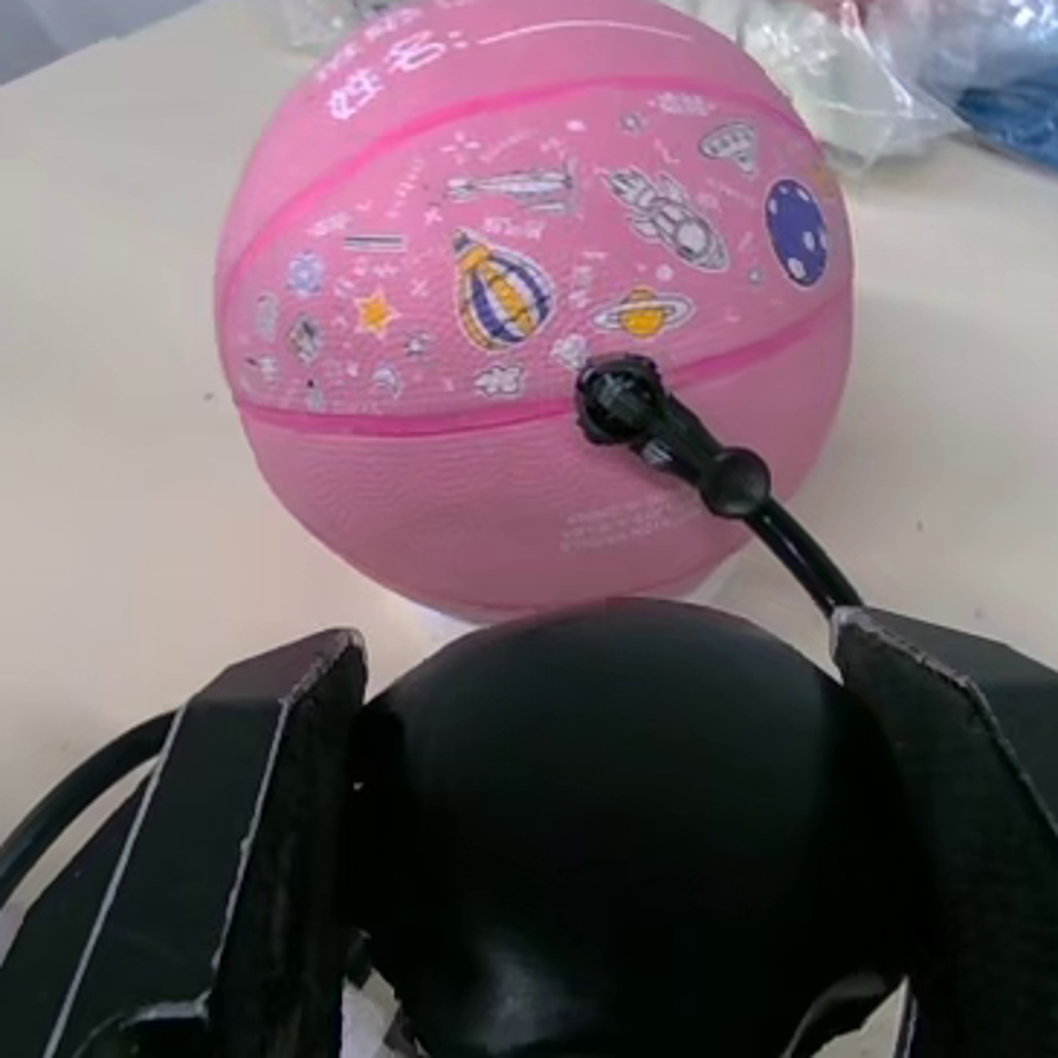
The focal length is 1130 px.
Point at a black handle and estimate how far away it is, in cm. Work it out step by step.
Pixel: (621, 836)
Edge pixels: (367, 931), (893, 817)
Apparent size = sqrt((893 - 367)^2 + (931 - 817)^2) = 538 px
True size ≈ 4.0 cm
Distance from the camera = focal length * true size / apparent size = 1130 * 4.0 / 538 = 8.4 cm
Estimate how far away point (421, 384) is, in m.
0.260
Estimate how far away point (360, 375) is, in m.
0.265
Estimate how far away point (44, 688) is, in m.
0.356
